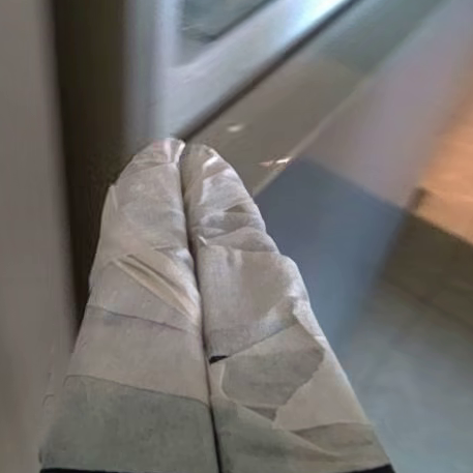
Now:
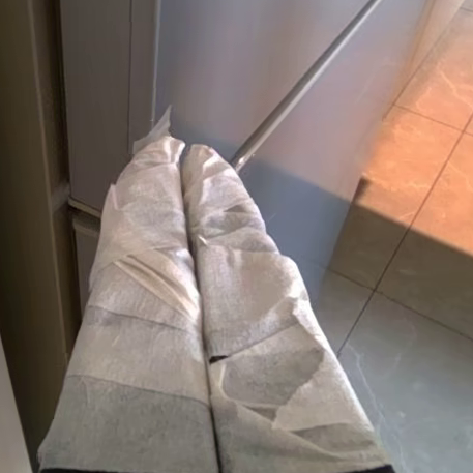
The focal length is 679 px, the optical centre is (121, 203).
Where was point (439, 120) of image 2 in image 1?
out of view
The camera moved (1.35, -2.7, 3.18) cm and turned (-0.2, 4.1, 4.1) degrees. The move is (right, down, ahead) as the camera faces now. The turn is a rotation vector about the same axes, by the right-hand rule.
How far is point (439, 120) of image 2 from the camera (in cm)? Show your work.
In image 1: out of view, so can't triangulate
Depth ≈ 174.5 cm
